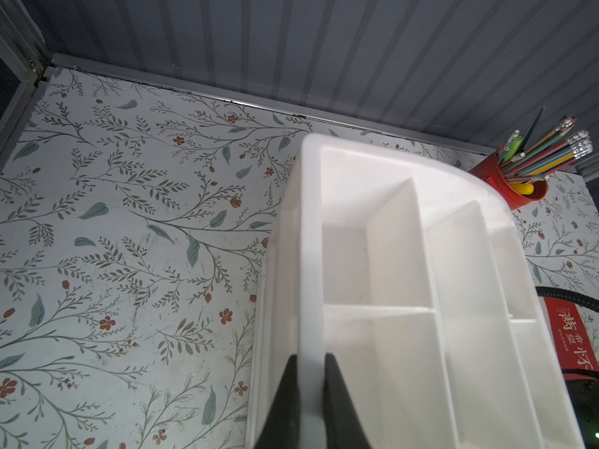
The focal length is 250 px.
How far apart are pixel column 84, row 167 and pixel column 214, row 340 in real space, point to point? Give it in mm. 282 millimetres.
What's the depth of pixel column 312, row 414 in this frame? Give it in mm. 80 millimetres.
How far does the camera sit from pixel column 290, row 424? Give it in mm. 65 millimetres.
